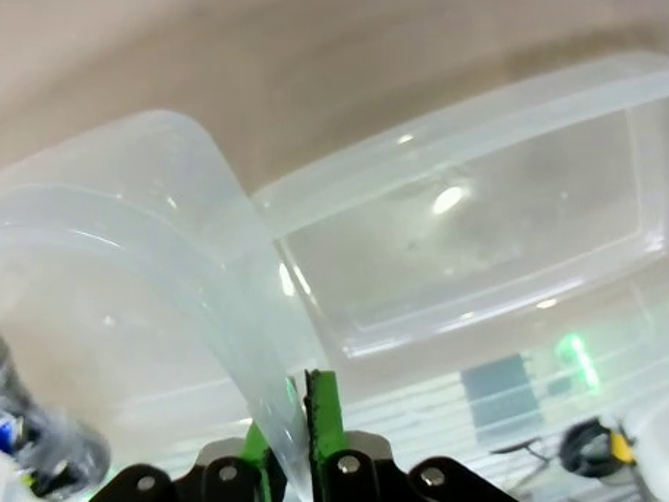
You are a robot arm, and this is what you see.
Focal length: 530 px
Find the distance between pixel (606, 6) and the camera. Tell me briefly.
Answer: Pixel (606, 6) appears at a camera distance of 27.1 cm.
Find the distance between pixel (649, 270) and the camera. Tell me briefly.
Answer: Pixel (649, 270) appears at a camera distance of 38.0 cm.
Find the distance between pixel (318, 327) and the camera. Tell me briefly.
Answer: Pixel (318, 327) appears at a camera distance of 39.3 cm.
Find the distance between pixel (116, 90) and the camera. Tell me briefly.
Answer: Pixel (116, 90) appears at a camera distance of 28.7 cm.
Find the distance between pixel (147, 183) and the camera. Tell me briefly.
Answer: Pixel (147, 183) appears at a camera distance of 31.6 cm.
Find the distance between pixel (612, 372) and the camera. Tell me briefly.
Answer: Pixel (612, 372) appears at a camera distance of 49.4 cm.
